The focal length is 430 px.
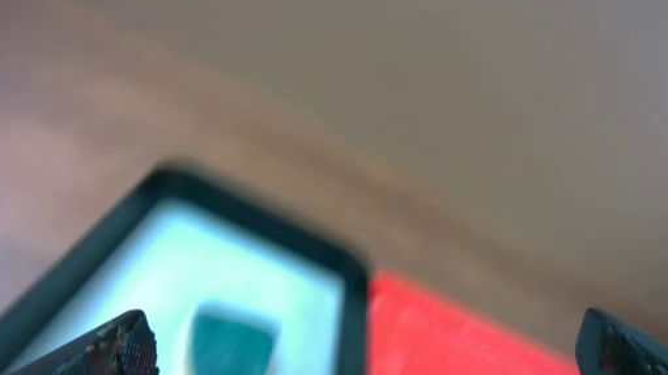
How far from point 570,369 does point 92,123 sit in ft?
1.851

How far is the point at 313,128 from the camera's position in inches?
24.04

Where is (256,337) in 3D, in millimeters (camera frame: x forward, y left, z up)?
(264, 47, -92)

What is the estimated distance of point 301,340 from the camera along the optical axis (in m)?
0.316

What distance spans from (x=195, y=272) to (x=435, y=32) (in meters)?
0.403

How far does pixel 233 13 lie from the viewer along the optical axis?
0.541 meters

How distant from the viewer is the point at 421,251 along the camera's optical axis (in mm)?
511

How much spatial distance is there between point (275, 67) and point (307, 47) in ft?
0.172

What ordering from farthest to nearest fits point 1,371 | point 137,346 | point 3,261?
1. point 3,261
2. point 1,371
3. point 137,346

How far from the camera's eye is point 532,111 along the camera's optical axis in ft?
1.851

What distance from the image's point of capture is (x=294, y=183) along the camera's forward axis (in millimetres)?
491

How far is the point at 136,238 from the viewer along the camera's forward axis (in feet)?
1.040

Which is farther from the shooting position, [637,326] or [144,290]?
[637,326]

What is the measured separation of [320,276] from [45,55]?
1.176ft

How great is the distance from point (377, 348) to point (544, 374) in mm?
209

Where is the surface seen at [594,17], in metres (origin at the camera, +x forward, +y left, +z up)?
(0.495, -0.322, 0.210)

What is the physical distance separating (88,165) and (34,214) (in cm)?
7.0

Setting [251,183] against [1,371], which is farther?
[251,183]

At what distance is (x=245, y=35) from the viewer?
554mm

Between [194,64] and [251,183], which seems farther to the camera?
[194,64]

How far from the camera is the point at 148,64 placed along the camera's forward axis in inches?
21.11

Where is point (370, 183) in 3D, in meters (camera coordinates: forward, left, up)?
(0.587, -0.051, 0.005)

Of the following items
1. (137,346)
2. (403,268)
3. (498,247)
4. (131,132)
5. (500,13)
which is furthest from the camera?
(498,247)
